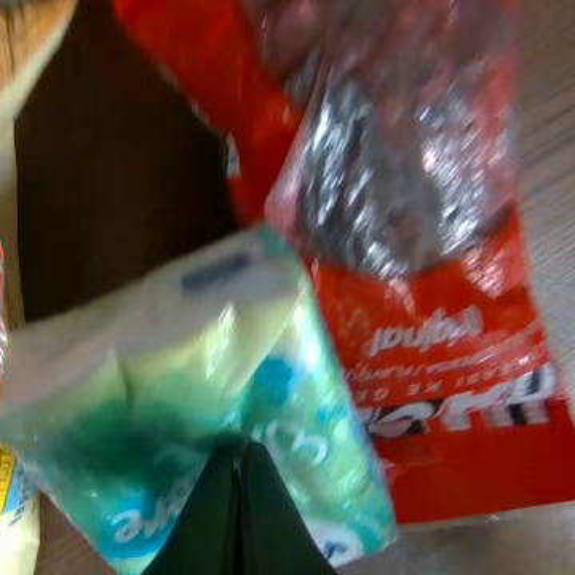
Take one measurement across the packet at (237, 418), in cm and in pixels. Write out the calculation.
Physical size ≈ 5.2 cm
Opposite edges: (47, 492), (341, 379)
Apparent size = √((341 − 47)² + (492 − 379)²) = 315 px
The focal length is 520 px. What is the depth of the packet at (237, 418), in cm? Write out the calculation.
Distance = focal length × physical size ÷ apparent size = 520 × 5.2 ÷ 315 = 8.6 cm
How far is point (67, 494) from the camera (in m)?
0.09
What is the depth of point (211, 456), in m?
0.09
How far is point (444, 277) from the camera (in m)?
0.12
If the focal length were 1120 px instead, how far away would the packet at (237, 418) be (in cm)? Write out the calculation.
Distance = focal length × physical size ÷ apparent size = 1120 × 5.2 ÷ 315 = 18.5 cm
